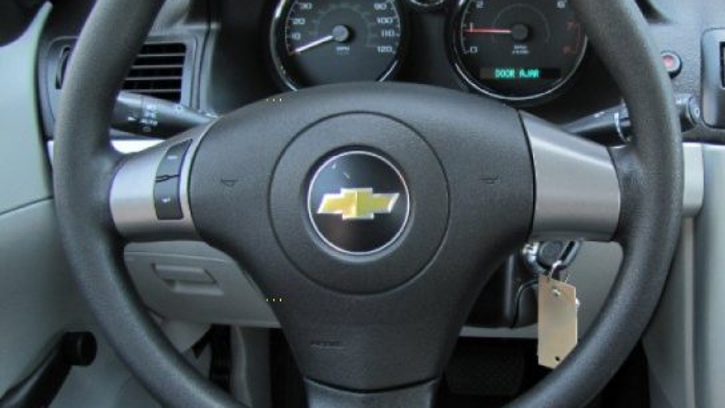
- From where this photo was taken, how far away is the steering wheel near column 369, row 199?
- Roughly 874 millimetres from the viewpoint.
